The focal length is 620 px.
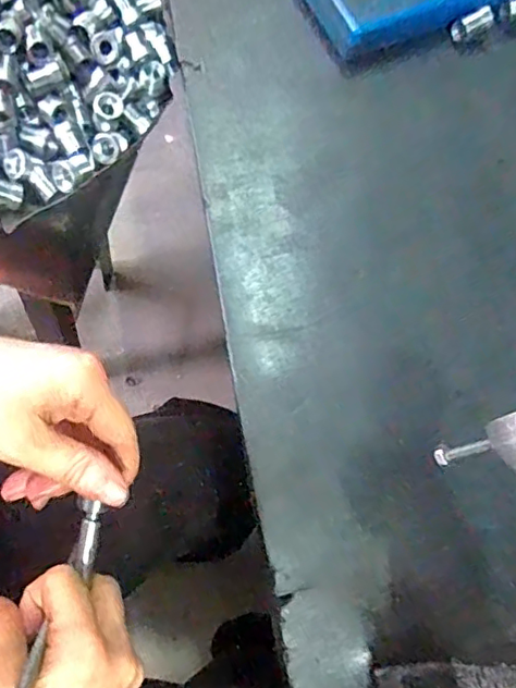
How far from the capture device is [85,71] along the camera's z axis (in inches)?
18.05

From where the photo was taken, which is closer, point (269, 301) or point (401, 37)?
point (269, 301)

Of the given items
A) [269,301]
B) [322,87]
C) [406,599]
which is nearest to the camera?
[406,599]

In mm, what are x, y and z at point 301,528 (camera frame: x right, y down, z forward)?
(24, 109, 363)

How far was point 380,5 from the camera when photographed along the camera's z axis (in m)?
0.481

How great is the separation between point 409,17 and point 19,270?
0.386 m

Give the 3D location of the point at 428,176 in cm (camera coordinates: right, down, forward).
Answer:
(11.7, -11.5, 46.9)

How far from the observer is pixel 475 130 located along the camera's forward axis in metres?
0.491

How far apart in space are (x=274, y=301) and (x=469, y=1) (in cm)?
27.8

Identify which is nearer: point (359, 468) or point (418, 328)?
point (359, 468)

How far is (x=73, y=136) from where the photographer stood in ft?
1.425

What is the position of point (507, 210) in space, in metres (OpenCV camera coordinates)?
(0.171, -0.090, 0.469)

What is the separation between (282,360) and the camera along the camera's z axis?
0.402 m

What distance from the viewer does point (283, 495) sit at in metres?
0.371

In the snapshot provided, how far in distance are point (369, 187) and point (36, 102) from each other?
24.1 centimetres

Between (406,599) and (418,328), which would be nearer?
(406,599)

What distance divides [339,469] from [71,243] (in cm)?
35.6

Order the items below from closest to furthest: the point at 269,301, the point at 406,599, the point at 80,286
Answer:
the point at 406,599 → the point at 269,301 → the point at 80,286

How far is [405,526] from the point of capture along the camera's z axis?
0.366m

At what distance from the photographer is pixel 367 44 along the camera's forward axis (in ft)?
1.572

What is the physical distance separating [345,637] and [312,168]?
0.304 m

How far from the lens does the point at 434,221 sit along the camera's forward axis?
1.498 feet

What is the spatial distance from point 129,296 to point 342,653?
77.2cm
